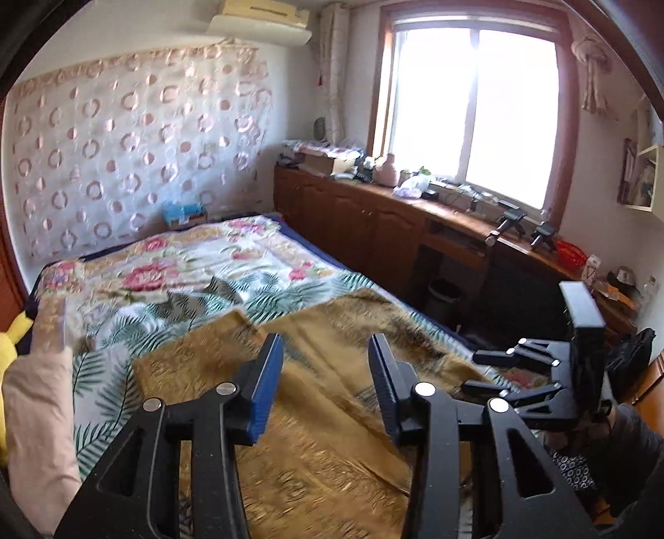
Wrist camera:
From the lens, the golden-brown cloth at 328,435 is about 229 millimeters away.
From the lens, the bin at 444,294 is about 1463 millimeters away.
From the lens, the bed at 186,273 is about 922 millimeters away.
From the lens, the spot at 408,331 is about 361 millimeters away.
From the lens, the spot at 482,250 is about 1089 millimeters away.
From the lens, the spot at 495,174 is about 1237 millimeters away.
